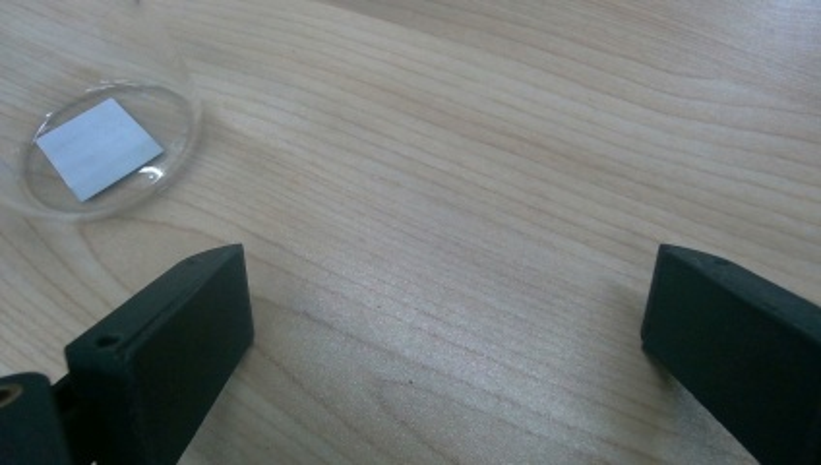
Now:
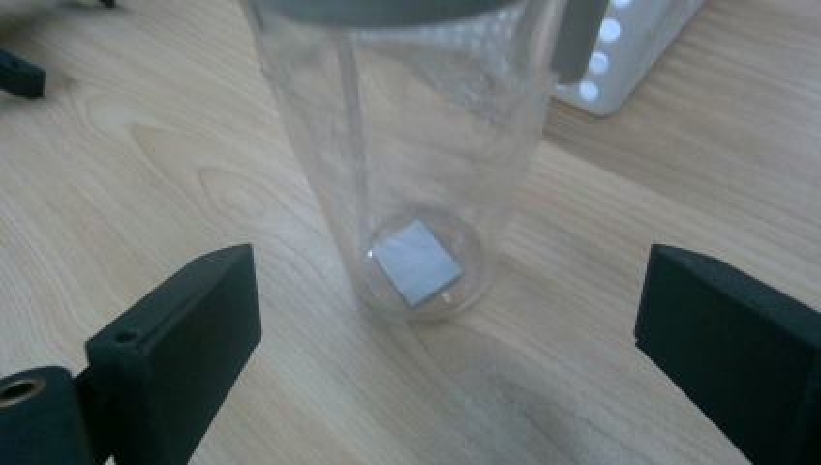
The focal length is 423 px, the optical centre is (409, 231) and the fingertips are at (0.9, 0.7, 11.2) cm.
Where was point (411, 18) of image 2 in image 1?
out of view
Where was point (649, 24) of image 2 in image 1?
out of view
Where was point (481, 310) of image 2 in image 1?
[182, 198]
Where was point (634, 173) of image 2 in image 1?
[404, 16]
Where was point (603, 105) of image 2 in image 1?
out of view
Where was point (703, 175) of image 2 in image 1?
[485, 11]
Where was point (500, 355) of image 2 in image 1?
[200, 251]
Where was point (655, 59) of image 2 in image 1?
out of view
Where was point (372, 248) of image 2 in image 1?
[38, 138]
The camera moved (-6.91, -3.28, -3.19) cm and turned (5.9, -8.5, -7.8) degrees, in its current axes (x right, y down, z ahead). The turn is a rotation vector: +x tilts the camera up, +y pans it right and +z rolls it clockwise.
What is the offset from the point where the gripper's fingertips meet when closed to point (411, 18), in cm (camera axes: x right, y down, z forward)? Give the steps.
Match in image 1: out of view, so can't triangulate
Depth ~ 11.2 cm
Right of the camera = (x - centre x) * depth / focal length = (411 - 409) * 11.2 / 423 = 0.1 cm
Down from the camera = (y - centre y) * depth / focal length = (18 - 231) * 11.2 / 423 = -5.6 cm
Offset = (right, down, depth) - fingertips = (0.1, -5.6, 11.2) - (0.9, 0.7, 11.2) = (-0.8, -6.3, 0.0) cm
If I closed now, would that point be between the fingertips? no
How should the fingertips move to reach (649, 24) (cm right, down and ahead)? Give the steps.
Match in image 1: out of view, so can't triangulate
Depth ~ 16.1 cm
Right of the camera = (x - centre x) * depth / focal length = (649 - 409) * 16.1 / 423 = 9.1 cm
Down from the camera = (y - centre y) * depth / focal length = (24 - 231) * 16.1 / 423 = -7.9 cm
Offset = (right, down, depth) - fingertips = (9.1, -7.9, 16.1) - (0.9, 0.7, 11.2) = (8.2, -8.6, 4.9) cm
If I closed now, would that point be between the fingertips? no
